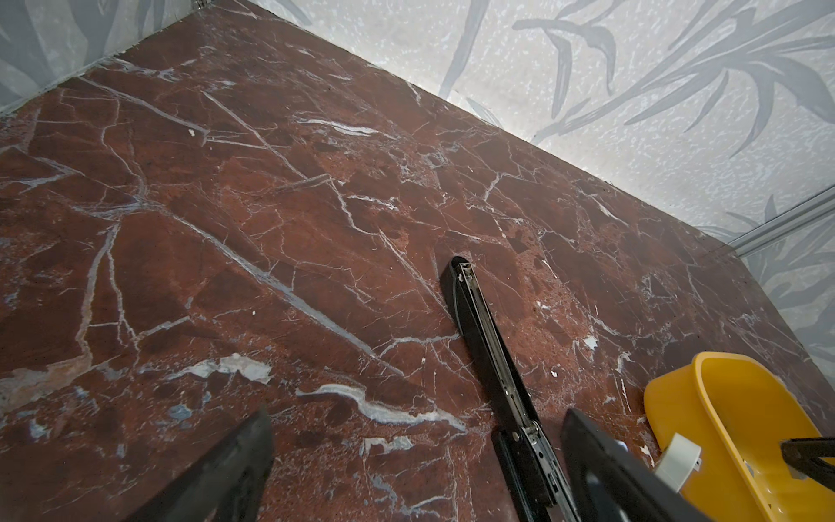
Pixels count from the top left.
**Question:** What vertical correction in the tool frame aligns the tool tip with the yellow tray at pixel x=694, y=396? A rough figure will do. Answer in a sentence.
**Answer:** In the tool frame, the vertical correction needed to align with the yellow tray at pixel x=694, y=396 is 0.13m down.

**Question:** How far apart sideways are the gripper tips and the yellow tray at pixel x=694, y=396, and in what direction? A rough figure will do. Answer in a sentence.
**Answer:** The side-to-side move that centers the gripper on the yellow tray at pixel x=694, y=396 is 0.25m right.

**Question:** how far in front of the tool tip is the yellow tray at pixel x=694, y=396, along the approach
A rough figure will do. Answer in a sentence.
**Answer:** To be level with the yellow tray at pixel x=694, y=396, the gripper must still advance 0.12m.

